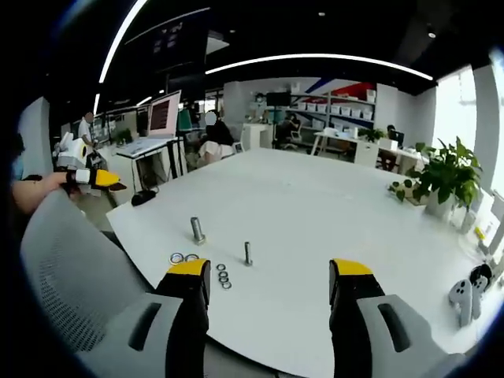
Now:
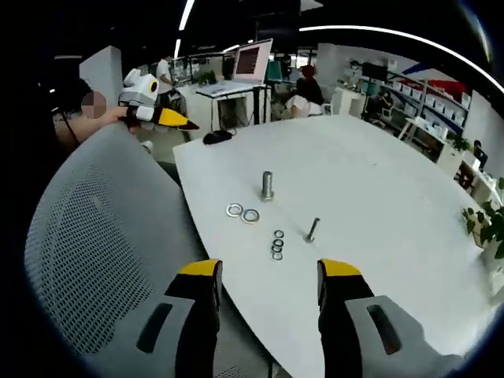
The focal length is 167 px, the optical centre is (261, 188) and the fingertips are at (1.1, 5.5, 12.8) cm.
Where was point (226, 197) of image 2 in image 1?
[165, 249]
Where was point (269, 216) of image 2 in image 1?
[207, 255]
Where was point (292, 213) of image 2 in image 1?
[226, 247]
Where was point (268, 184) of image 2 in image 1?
[198, 228]
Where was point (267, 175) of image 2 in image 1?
[194, 220]
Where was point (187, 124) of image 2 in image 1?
[117, 183]
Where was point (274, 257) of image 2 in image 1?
[224, 287]
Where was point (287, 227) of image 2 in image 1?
[226, 260]
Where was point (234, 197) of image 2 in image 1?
[171, 247]
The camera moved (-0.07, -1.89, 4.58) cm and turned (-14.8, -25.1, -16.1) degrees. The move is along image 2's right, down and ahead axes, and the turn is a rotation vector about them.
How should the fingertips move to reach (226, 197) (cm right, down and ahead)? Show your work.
Match in image 1: (165, 249)
Lens distortion: too large to triangulate
Estimated depth: about 37.6 cm
Right of the camera: about -8.1 cm
Down from the camera: about 2.0 cm
From the fingertips = (right, down, depth) - fingertips = (-8.1, 2.0, 37.6) - (1.1, 5.5, 12.8) = (-9.2, -3.5, 24.8) cm
Between the fingers? no
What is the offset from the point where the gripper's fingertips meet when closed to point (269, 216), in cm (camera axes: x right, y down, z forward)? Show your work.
Match in image 1: (207, 255)
Lens distortion: too large to triangulate
Estimated depth: about 33.6 cm
Right of the camera = (x - centre x) * depth / focal length = (269 - 261) * 33.6 / 167 = 1.6 cm
Down from the camera = (y - centre y) * depth / focal length = (216 - 188) * 33.6 / 167 = 5.6 cm
From the fingertips = (right, down, depth) - fingertips = (1.6, 5.6, 33.6) - (1.1, 5.5, 12.8) = (0.5, 0.1, 20.8) cm
Between the fingers? no
